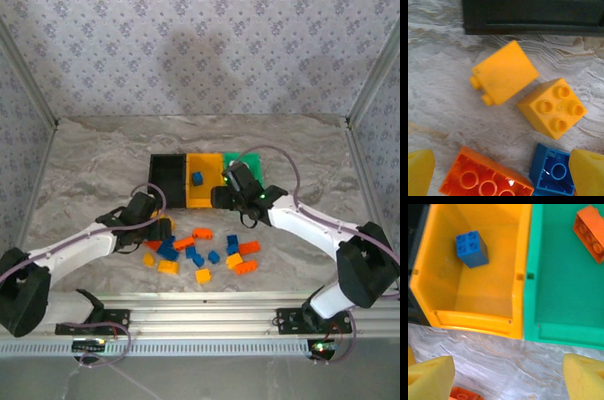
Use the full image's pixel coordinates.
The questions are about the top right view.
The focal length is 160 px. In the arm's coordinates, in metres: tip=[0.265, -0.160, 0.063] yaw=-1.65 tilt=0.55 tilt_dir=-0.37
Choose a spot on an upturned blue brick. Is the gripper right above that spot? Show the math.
Upturned blue brick: at (550, 171)
Going straight down, the gripper lands at: (492, 142)
Offset right in the picture ≈ 0.045 m
Offset up in the picture ≈ -0.022 m
Picture right, in the arm's axes = (cos(yaw), sin(yaw)) = (cos(-1.65), sin(-1.65)) = (-0.079, -0.997)
Picture up, in the arm's axes = (-sin(yaw), cos(yaw)) = (0.997, -0.079)
Move = offset right × picture right + offset up × picture up = 0.045 × (-0.079, -0.997) + (-0.022) × (0.997, -0.079) = (-0.025, -0.043) m
Target = tip + move = (0.265, -0.160) + (-0.025, -0.043) = (0.240, -0.203) m
Length of the move = √((-0.025)² + (-0.043)²) = 0.050 m
Lined up (within 0.02 m)? 0.050 ≥ 0.02, so no
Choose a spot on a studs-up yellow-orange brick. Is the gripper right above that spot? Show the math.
Studs-up yellow-orange brick: at (552, 107)
Going straight down, the gripper lands at: (492, 142)
Offset right in the picture ≈ 0.035 m
Offset up in the picture ≈ 0.030 m
Picture right, in the arm's axes = (cos(yaw), sin(yaw)) = (cos(-1.65), sin(-1.65)) = (-0.079, -0.997)
Picture up, in the arm's axes = (-sin(yaw), cos(yaw)) = (0.997, -0.079)
Move = offset right × picture right + offset up × picture up = 0.035 × (-0.079, -0.997) + 0.030 × (0.997, -0.079) = (0.027, -0.037) m
Target = tip + move = (0.265, -0.160) + (0.027, -0.037) = (0.292, -0.197) m
Length of the move = √(0.027² + (-0.037)²) = 0.046 m
Lined up (within 0.02 m)? 0.046 ≥ 0.02, so no
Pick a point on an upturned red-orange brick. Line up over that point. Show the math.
Upturned red-orange brick: at (487, 177)
Going straight down, the gripper lands at: (492, 142)
Offset right in the picture ≈ -0.006 m
Offset up in the picture ≈ -0.024 m
Picture right, in the arm's axes = (cos(yaw), sin(yaw)) = (cos(-1.65), sin(-1.65)) = (-0.079, -0.997)
Picture up, in the arm's axes = (-sin(yaw), cos(yaw)) = (0.997, -0.079)
Move = offset right × picture right + offset up × picture up = -0.006 × (-0.079, -0.997) + (-0.024) × (0.997, -0.079) = (-0.023, 0.008) m
Target = tip + move = (0.265, -0.160) + (-0.023, 0.008) = (0.242, -0.152) m
Length of the move = √((-0.023)² + 0.008²) = 0.024 m
Already lined up (within 0.02 m)? 0.024 ≥ 0.02, so no
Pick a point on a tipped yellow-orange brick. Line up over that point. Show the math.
Tipped yellow-orange brick: at (503, 73)
Going straight down, the gripper lands at: (492, 142)
Offset right in the picture ≈ 0.004 m
Offset up in the picture ≈ 0.053 m
Picture right, in the arm's axes = (cos(yaw), sin(yaw)) = (cos(-1.65), sin(-1.65)) = (-0.079, -0.997)
Picture up, in the arm's axes = (-sin(yaw), cos(yaw)) = (0.997, -0.079)
Move = offset right × picture right + offset up × picture up = 0.004 × (-0.079, -0.997) + 0.053 × (0.997, -0.079) = (0.053, -0.008) m
Target = tip + move = (0.265, -0.160) + (0.053, -0.008) = (0.318, -0.168) m
Length of the move = √(0.053² + (-0.008)²) = 0.054 m
Already lined up (within 0.02 m)? 0.054 ≥ 0.02, so no
